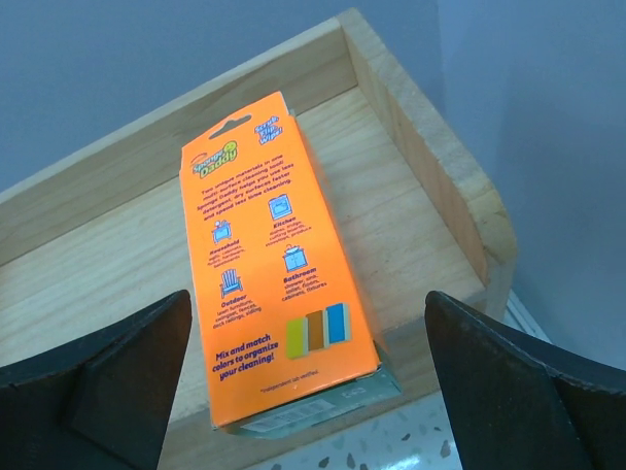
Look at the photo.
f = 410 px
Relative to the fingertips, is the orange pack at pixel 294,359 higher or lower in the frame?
lower
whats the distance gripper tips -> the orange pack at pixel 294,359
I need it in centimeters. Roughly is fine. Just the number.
2
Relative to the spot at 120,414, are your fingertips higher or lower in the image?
higher
